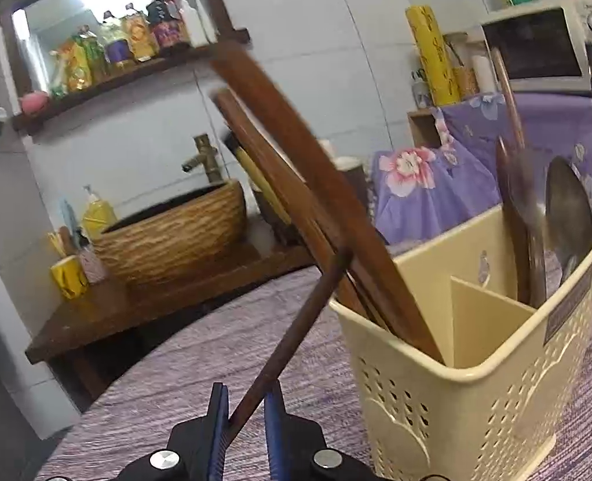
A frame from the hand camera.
What's the camera depth reading for the spot at (425,419)?
(A) 219 mm
(B) 63 mm
(C) 95 mm
(D) 144 mm

C

In terms of distance to the camera, which is greater: the spot at (2,161) or the spot at (536,219)?
(A) the spot at (2,161)
(B) the spot at (536,219)

A

Can you see whether the spot at (351,192) or the spot at (297,265) is farther from the camera?
(A) the spot at (297,265)
(B) the spot at (351,192)

A

How much larger is the depth of the spot at (128,204) than that of the spot at (14,396)?
(A) 273 mm
(B) 391 mm
(C) 190 mm
(D) 133 mm

B

Measure the spot at (536,219) to the spot at (425,419), straight line.
(A) 80 mm
(B) 131 mm
(C) 49 mm
(D) 215 mm

B

